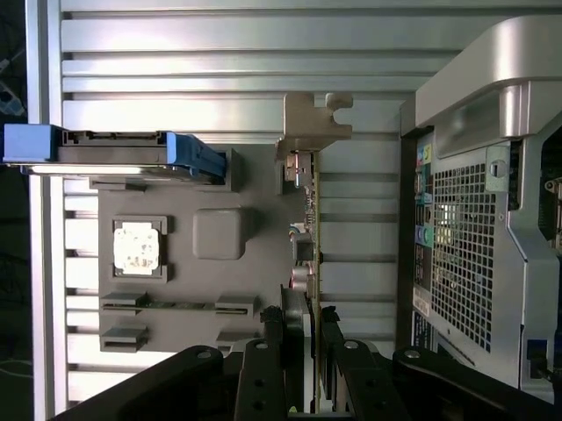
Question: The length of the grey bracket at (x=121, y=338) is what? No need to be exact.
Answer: around 0.04 meters

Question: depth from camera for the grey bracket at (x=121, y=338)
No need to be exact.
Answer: around 0.32 meters

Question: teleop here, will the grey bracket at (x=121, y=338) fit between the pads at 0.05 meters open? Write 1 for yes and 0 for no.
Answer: 1

